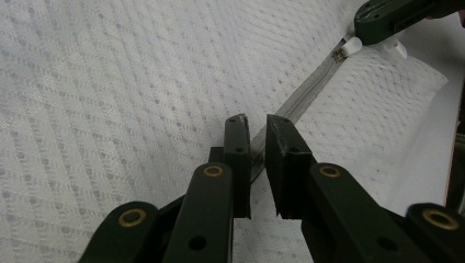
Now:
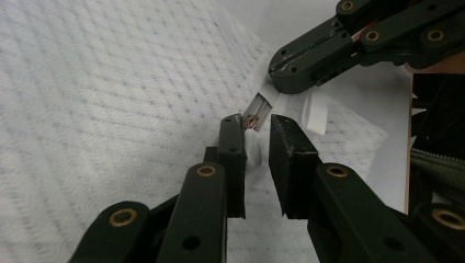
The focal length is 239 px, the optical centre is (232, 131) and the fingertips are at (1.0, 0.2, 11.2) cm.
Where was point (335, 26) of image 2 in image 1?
out of view
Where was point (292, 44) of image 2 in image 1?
out of view
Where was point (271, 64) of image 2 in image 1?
[356, 14]
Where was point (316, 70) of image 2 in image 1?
[395, 18]
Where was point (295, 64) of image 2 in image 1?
[378, 12]
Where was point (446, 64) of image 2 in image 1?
out of view
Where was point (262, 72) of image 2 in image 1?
[346, 25]
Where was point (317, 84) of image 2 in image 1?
[394, 32]
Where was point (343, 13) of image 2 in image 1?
out of view
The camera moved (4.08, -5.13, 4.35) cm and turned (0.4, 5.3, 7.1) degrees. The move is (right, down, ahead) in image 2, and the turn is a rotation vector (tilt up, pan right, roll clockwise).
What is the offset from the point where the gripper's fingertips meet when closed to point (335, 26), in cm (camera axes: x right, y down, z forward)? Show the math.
In image 1: out of view, so can't triangulate
Estimated depth ≈ 11.9 cm
Right of the camera = (x - centre x) × depth / focal length = (335 - 232) × 11.9 / 239 = 5.1 cm
Down from the camera = (y - centre y) × depth / focal length = (26 - 131) × 11.9 / 239 = -5.2 cm
Offset = (right, down, depth) - fingertips = (5.1, -5.2, 11.9) - (1.0, 0.2, 11.2) = (4.1, -5.4, 0.7) cm
Between the fingers? no
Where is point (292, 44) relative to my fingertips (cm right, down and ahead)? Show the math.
In image 1: out of view, so can't triangulate
Estimated depth ≈ 12.4 cm
Right of the camera = (x - centre x) × depth / focal length = (292 - 232) × 12.4 / 239 = 3.1 cm
Down from the camera = (y - centre y) × depth / focal length = (44 - 131) × 12.4 / 239 = -4.5 cm
Offset = (right, down, depth) - fingertips = (3.1, -4.5, 12.4) - (1.0, 0.2, 11.2) = (2.1, -4.7, 1.2) cm
Between the fingers? no
